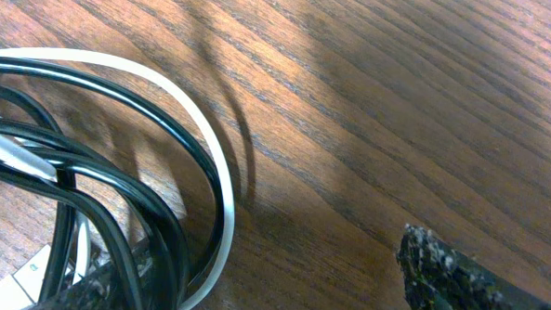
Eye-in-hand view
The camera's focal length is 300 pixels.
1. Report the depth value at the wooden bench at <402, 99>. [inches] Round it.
About 4 inches from the camera.
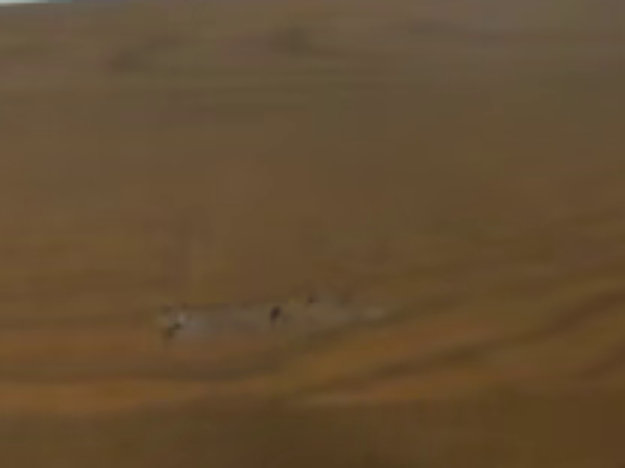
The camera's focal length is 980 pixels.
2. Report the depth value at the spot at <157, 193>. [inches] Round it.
About 16 inches from the camera.
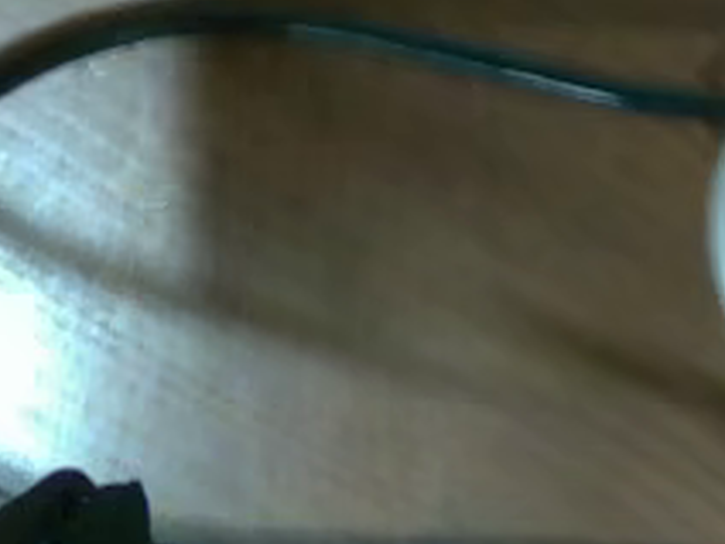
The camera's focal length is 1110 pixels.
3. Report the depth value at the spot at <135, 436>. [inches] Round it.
About 7 inches from the camera.
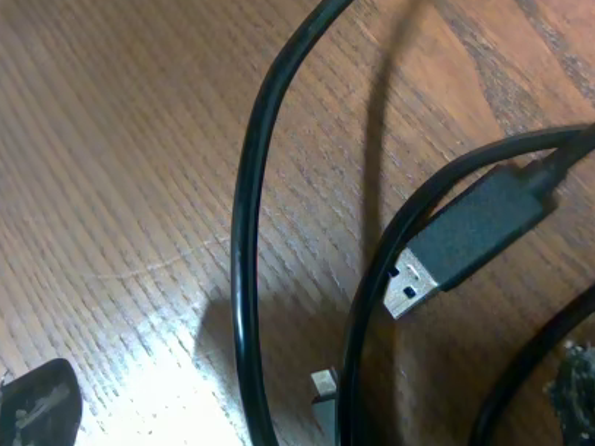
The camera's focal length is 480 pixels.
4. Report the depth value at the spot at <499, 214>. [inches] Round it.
About 4 inches from the camera.
